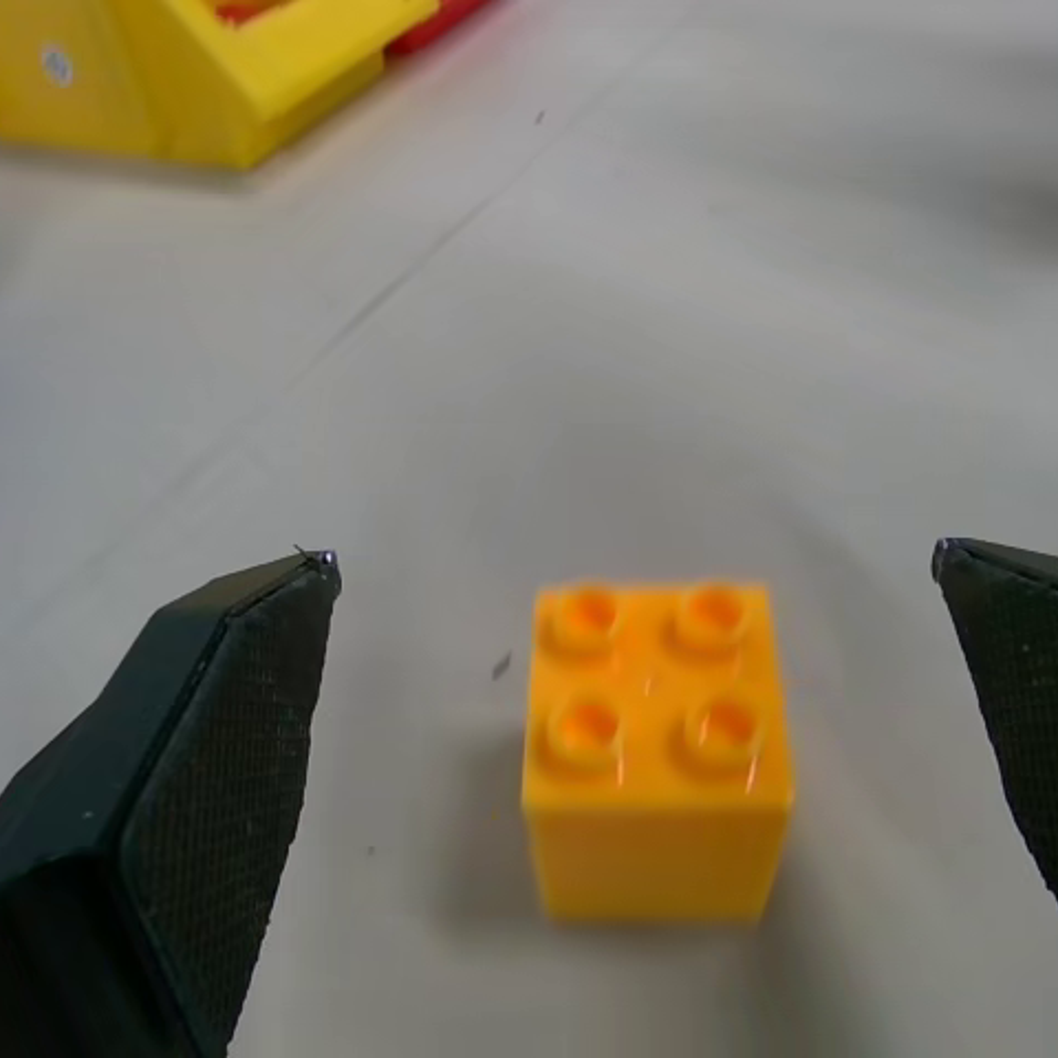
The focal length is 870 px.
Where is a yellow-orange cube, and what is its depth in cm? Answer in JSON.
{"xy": [657, 759], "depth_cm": 10.2}
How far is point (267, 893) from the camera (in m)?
0.077
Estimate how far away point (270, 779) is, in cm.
7.9
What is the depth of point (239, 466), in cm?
19.1
